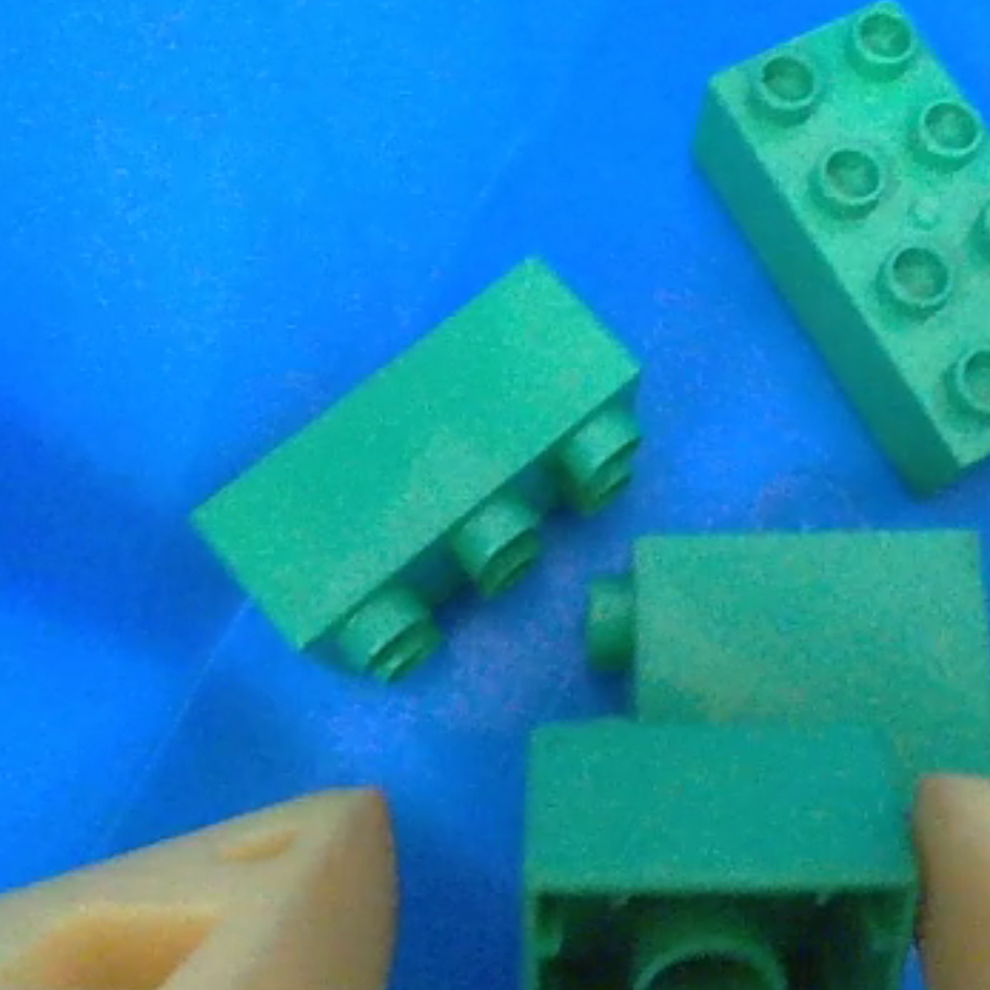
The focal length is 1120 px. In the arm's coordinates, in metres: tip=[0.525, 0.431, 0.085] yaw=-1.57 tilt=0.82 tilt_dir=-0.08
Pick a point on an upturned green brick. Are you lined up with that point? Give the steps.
Upturned green brick: at (723, 942)
Where the gripper would land if lowered vertically: (655, 836)
Error right in the image ≈ 0.004 m
Error up in the image ≈ -0.008 m
Image right, in the arm's axes = (cos(yaw), sin(yaw)) = (cos(-1.57), sin(-1.57)) = (0.001, -1.000)
Image up, in the arm's axes = (-sin(yaw), cos(yaw)) = (1.000, 0.001)
Move = error right × image right + error up × image up = 0.004 × (0.001, -1.000) + (-0.008) × (1.000, 0.001) = (-0.008, -0.004) m
New position = tip + move = (0.525, 0.431) + (-0.008, -0.004) = (0.517, 0.427) m
Length of the move = √((-0.008)² + (-0.004)²) = 0.009 m
Lined up (within 0.02 m)? 0.009 < 0.02, so yes
